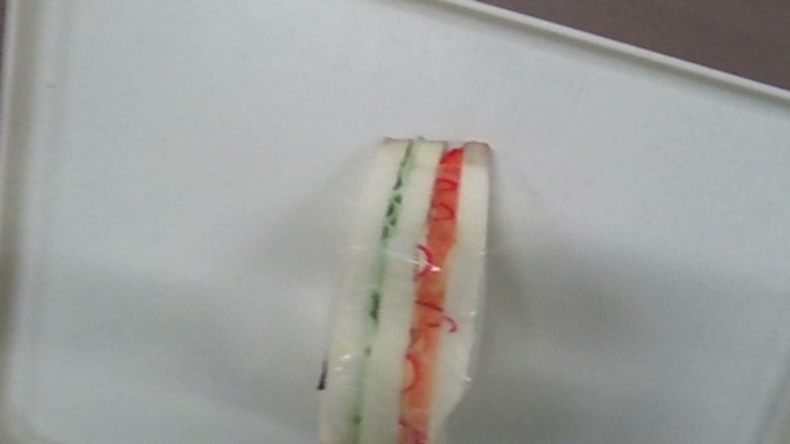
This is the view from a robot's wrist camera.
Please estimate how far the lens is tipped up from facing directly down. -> 11 degrees.
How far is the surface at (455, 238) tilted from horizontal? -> 44 degrees.
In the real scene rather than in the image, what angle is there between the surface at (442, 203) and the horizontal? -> 56 degrees.
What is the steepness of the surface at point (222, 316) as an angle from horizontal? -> 0 degrees.
